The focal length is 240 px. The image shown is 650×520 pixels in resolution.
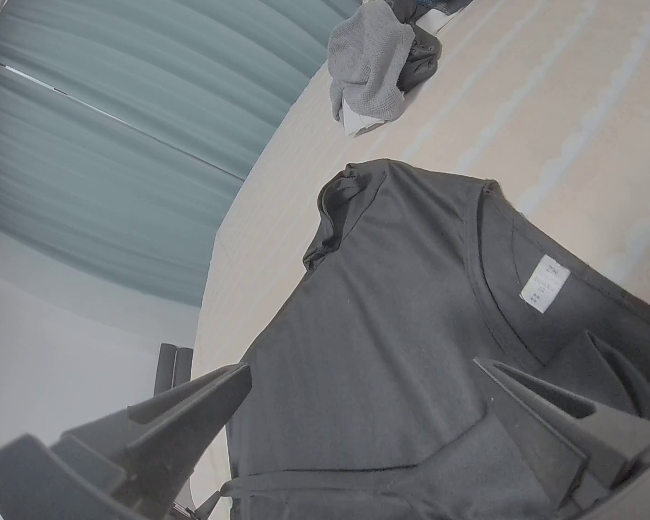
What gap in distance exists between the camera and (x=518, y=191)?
0.461ft

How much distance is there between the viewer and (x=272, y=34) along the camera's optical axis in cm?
99.0

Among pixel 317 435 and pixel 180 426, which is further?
pixel 317 435

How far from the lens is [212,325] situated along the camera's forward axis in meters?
0.803

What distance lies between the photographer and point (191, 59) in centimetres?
100.4

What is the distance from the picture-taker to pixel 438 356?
15.5cm

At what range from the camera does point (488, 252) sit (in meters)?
0.149

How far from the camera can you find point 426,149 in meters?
0.231

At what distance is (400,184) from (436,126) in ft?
0.280

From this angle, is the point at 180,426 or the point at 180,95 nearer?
the point at 180,426

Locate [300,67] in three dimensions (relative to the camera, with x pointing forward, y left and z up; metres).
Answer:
(1.141, 0.167, 1.093)

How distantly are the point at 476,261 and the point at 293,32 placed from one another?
5.042ft

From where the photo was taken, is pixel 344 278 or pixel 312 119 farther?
pixel 312 119

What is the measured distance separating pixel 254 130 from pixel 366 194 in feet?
4.543

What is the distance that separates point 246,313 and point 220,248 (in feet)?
2.569

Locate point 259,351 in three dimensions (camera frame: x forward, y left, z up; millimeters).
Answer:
(399, 115, -157)

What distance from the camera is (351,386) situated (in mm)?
213

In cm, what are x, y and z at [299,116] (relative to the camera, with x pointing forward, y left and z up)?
(82.6, 10.9, 54.1)

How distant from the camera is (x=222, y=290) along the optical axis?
818mm

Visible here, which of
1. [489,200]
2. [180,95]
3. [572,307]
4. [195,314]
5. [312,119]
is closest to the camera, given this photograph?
[572,307]

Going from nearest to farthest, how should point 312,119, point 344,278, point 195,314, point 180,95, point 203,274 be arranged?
point 344,278
point 312,119
point 180,95
point 203,274
point 195,314

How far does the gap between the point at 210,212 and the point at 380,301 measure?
1.788 meters

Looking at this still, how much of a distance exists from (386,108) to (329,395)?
35.1cm
